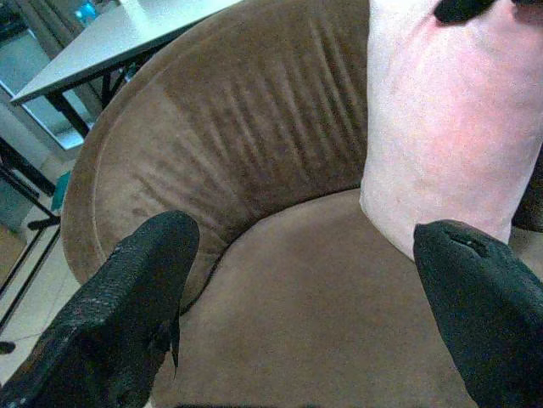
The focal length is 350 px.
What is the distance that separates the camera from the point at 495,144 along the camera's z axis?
1.142ft

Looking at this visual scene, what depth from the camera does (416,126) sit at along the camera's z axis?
39.9 cm

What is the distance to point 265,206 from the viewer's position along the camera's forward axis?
74.8 cm

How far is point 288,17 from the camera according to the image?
60.6 centimetres

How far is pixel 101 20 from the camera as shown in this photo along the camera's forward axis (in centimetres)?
116.9

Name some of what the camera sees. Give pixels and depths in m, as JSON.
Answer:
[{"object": "pillow", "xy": [450, 127], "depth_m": 0.367}]

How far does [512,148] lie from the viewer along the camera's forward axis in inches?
13.67

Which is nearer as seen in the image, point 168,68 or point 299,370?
point 299,370

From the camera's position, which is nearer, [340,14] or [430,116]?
[430,116]

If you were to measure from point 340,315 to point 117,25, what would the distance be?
3.329 feet

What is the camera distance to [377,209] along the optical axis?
1.771 ft

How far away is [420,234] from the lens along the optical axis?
0.096 meters

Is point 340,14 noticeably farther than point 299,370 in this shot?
Yes

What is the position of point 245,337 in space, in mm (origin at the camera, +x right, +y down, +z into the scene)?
(-48, 215, 558)

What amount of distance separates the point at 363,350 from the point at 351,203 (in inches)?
11.77

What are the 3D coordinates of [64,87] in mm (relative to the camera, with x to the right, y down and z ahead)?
(-508, -279, 828)

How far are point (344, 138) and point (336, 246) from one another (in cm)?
20.5

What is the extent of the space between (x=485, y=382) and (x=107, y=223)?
1.910 feet
